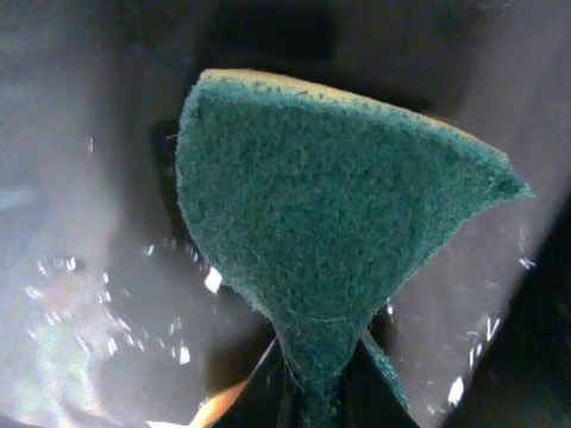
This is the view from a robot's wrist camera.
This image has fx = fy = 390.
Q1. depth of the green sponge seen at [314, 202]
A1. Close to 66 mm.

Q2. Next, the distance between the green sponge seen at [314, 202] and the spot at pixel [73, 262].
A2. Straight line: 78 mm.

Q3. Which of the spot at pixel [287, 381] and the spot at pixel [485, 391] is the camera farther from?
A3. Looks like the spot at pixel [485, 391].

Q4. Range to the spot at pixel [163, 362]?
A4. It's roughly 125 mm from the lens.

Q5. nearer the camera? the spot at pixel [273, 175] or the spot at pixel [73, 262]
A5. The spot at pixel [273, 175] is the nearer one.

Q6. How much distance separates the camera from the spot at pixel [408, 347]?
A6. It's about 128 mm away.

